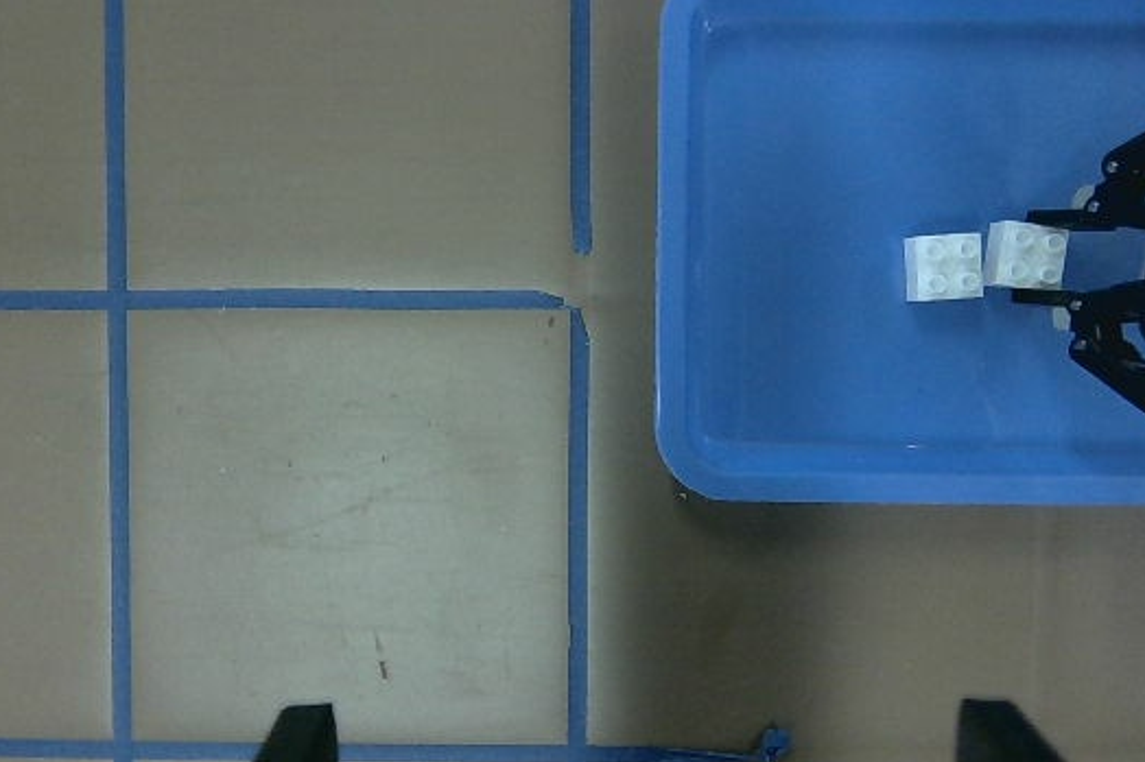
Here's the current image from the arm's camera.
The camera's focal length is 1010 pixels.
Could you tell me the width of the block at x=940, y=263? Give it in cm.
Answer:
3.6 cm
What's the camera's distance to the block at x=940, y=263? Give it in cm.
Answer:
50.1 cm
